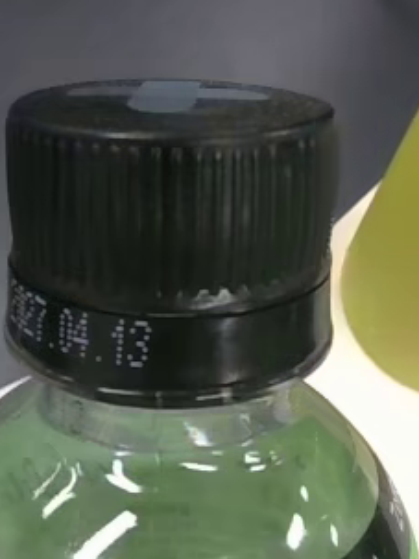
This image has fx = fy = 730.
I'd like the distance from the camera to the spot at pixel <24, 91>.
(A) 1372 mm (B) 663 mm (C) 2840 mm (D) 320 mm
A
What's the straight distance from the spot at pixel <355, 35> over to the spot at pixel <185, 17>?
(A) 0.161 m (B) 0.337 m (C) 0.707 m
B
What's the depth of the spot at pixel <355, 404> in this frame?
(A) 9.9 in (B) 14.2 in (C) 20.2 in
C
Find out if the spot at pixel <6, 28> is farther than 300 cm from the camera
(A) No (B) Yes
A
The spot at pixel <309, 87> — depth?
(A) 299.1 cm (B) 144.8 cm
B
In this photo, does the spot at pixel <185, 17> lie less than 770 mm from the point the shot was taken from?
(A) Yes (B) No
B
